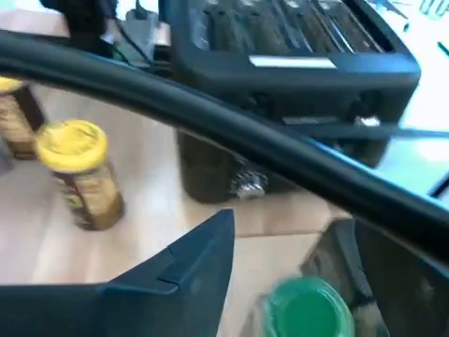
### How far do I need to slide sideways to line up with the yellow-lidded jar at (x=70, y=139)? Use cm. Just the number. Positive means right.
-16.6

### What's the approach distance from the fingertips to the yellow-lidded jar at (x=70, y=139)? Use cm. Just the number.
13.2

